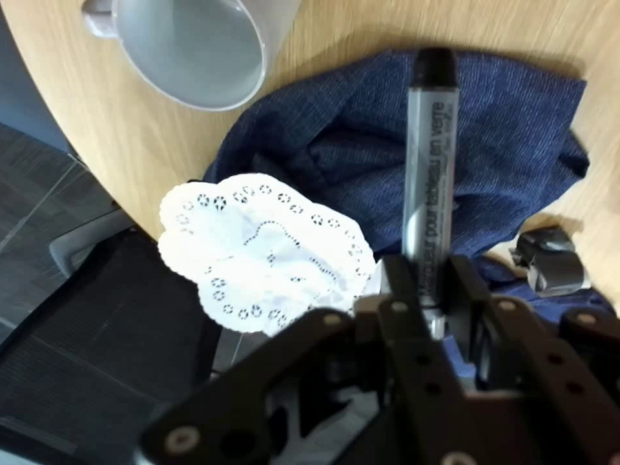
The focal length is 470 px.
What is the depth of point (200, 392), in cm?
9.5
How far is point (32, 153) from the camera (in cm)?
164.9
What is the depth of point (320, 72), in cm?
40.5
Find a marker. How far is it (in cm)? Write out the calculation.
Position in the image: (431, 174)
Endpoints: (404, 191), (452, 194)
Apparent size = √((452 - 404)² + (194 - 191)²) = 48 px
Physical size ≈ 1.6 cm
Distance from the camera = focal length · physical size / apparent size = 470 · 1.6 / 48 = 15.7 cm
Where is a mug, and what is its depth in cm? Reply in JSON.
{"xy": [192, 51], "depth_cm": 30.6}
